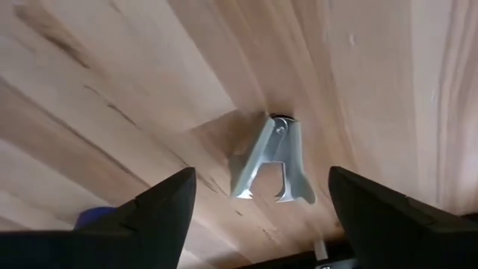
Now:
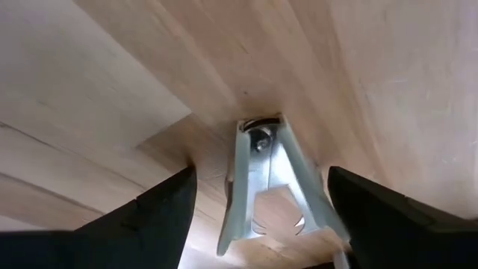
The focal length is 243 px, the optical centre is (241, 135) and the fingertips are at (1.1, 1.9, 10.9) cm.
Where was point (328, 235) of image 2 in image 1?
[311, 218]
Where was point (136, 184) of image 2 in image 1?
[181, 160]
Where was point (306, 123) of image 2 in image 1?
[307, 122]
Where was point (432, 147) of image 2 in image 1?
[388, 149]
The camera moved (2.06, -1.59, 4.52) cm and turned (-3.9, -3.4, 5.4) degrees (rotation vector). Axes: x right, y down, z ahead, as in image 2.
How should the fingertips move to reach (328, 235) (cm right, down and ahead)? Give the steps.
In image 1: (311, 218)
Lens distortion: small
Corrected for the turn = (311, 218) rotated by (3.9, 3.4, -5.4) degrees = (332, 194)
Shift in y = 194 - 235 = -41 px
Pixels from centre = 194 - 135 = 59 px
Depth = (focal length * move down - pixels from centre * move ahead) / shift = (243 * (-1.59) - 59 * 4.52) / (-41) = (-386.37 - 266.68) / (-41) = -653.05 / (-41) = 15.9 cm
Right of the camera = (x - centre x) * depth / focal length = (328 - 241) * 15.9 / 243 = 5.7 cm
Down from the camera = (y - centre y) * depth / focal length = (235 - 135) * 15.9 / 243 = 6.5 cm
From the fingertips = (right, down, depth) - fingertips = (5.7, 6.5, 15.9) - (1.1, 1.9, 10.9) = (4.6, 4.6, 5.0) cm
Between the fingers? no
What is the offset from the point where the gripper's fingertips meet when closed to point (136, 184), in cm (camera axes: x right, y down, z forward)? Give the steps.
In image 1: (181, 160)
Lens distortion: small
Corrected for the turn = (181, 160) rotated by (3.9, 3.4, -5.4) degrees = (198, 148)
Shift in x = 198 - 136 = 62 px
Pixels from centre = 198 - 241 = -43 px
Depth = (focal length * move right - pixels from centre * move ahead) / shift = (243 * 2.06 - (-43) * 4.52) / 62 = (500.58 - (-194.36)) / 62 = 694.94 / 62 = 11.2 cm
Right of the camera = (x - centre x) * depth / focal length = (136 - 241) * 11.2 / 243 = -4.8 cm
Down from the camera = (y - centre y) * depth / focal length = (184 - 135) * 11.2 / 243 = 2.3 cm
From the fingertips = (right, down, depth) - fingertips = (-4.8, 2.3, 11.2) - (1.1, 1.9, 10.9) = (-5.9, 0.4, 0.3) cm
Between the fingers? no
